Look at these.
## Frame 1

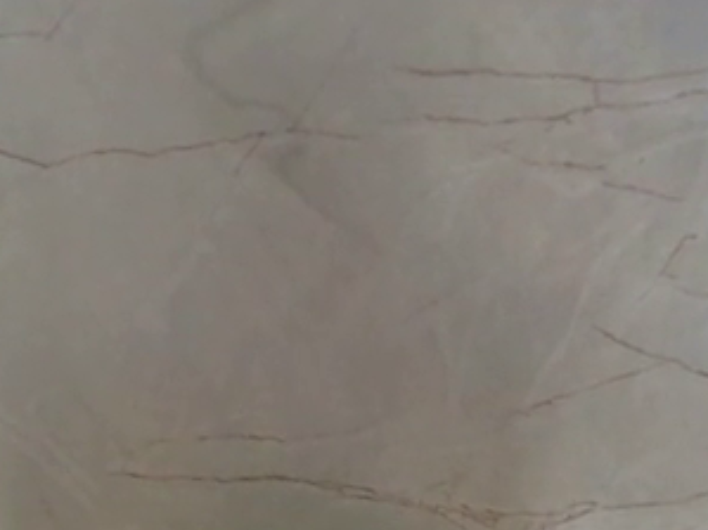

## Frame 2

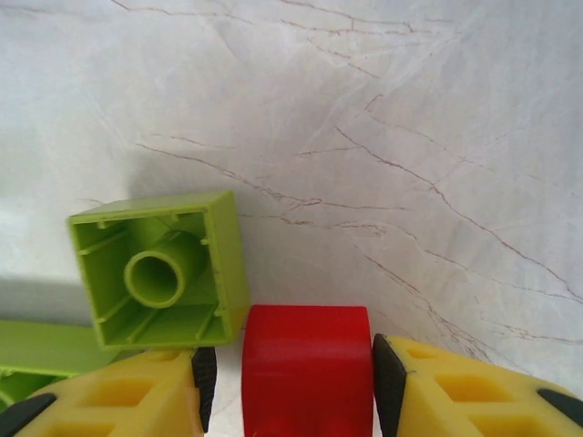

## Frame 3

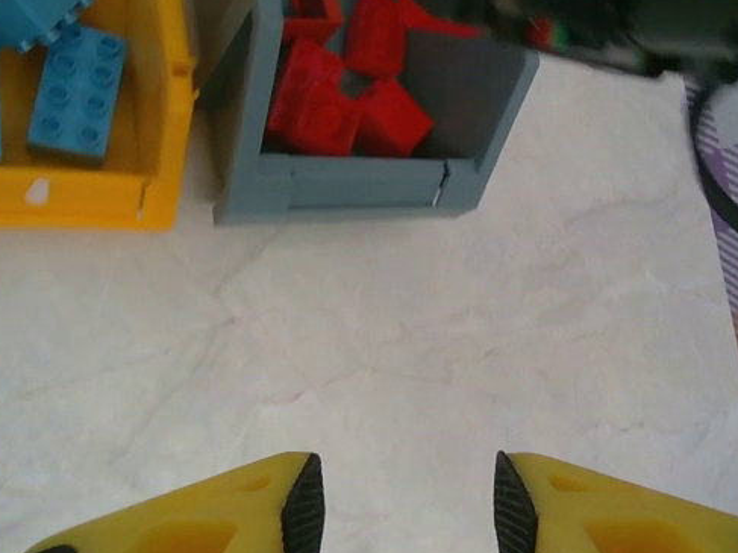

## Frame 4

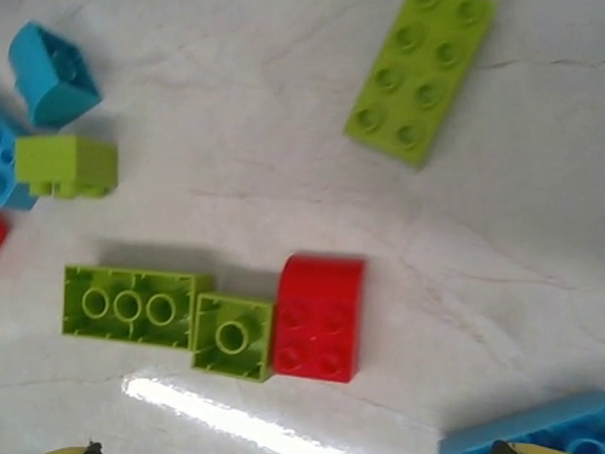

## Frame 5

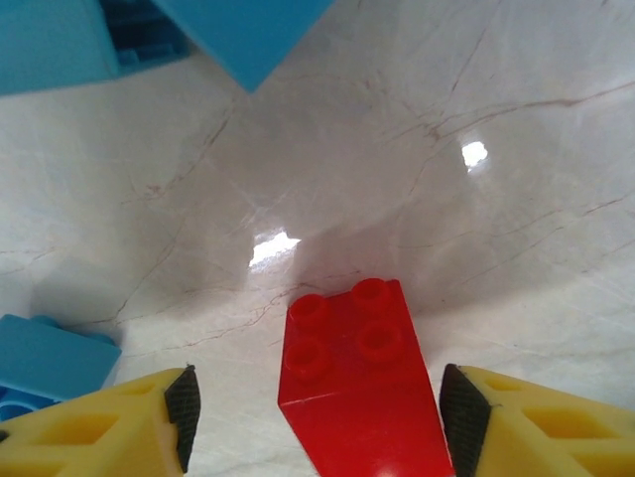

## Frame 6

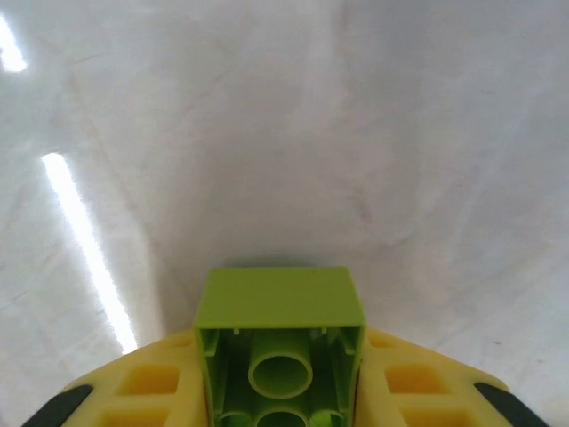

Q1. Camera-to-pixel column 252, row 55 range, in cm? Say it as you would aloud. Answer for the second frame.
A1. Eight centimetres.

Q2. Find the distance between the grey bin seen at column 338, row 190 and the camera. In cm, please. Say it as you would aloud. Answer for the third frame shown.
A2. Thirty centimetres.

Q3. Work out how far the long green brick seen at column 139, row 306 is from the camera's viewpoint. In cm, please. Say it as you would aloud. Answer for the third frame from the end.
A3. Twenty-three centimetres.

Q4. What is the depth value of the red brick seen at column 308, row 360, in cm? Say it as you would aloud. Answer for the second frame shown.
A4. Eight centimetres.

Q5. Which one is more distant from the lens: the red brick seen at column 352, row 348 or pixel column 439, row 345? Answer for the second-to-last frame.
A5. Pixel column 439, row 345.

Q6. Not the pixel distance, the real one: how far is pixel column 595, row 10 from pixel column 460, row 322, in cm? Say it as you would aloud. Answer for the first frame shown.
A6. Three centimetres.

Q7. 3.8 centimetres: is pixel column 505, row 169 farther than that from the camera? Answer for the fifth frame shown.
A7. Yes.

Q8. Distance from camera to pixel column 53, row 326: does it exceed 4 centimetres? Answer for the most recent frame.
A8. Yes.

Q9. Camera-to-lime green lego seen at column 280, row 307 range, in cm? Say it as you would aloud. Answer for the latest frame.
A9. Seven centimetres.

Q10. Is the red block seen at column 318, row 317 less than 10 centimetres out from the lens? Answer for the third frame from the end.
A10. No.

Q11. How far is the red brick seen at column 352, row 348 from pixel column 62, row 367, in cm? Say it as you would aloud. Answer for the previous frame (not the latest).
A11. Seven centimetres.

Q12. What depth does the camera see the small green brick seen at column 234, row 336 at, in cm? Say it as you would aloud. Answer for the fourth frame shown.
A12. Twenty-three centimetres.

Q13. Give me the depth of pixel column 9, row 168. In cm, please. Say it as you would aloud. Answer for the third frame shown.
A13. Twenty-four centimetres.

